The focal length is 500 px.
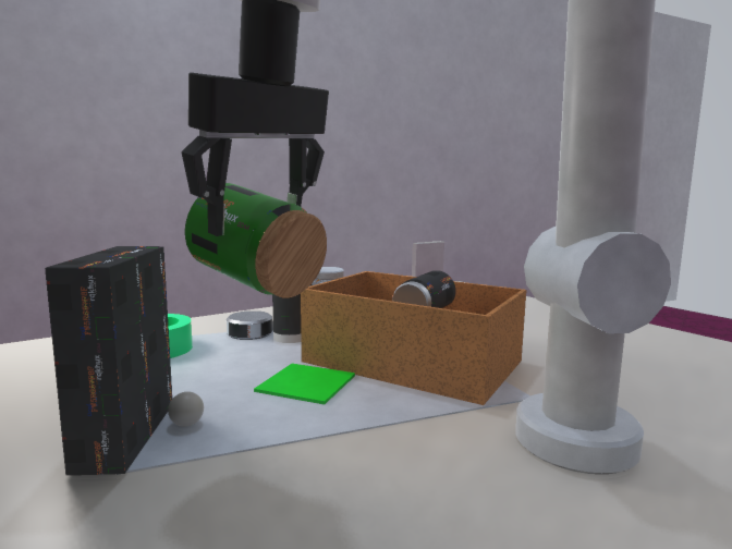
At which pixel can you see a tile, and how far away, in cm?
(305, 383), 70.2 cm

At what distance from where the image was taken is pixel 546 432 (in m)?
0.52

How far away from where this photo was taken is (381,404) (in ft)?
2.14

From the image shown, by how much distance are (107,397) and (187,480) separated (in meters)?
0.11

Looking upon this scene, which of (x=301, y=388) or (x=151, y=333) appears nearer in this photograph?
(x=151, y=333)

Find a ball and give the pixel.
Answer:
(185, 409)

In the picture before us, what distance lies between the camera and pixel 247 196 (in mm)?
449

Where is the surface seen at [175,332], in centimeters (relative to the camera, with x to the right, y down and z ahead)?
(-30.8, 9.5, 81.2)

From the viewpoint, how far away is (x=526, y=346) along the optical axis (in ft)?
2.96

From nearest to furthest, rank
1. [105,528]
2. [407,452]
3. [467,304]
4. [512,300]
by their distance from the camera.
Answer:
[105,528], [407,452], [512,300], [467,304]

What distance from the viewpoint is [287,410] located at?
0.63 m

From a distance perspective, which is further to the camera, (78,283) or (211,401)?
(211,401)

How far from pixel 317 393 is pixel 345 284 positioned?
0.843 feet

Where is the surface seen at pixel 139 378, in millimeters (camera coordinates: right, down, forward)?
(-238, 110, 528)

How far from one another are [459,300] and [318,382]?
0.29m

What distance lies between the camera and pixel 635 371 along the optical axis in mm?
786

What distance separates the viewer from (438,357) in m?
0.68

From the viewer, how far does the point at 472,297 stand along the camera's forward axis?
2.767 feet

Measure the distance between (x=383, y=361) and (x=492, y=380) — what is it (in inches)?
6.06

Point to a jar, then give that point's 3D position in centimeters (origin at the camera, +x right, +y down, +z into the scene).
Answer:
(427, 290), at (9.1, 2.3, 73.3)
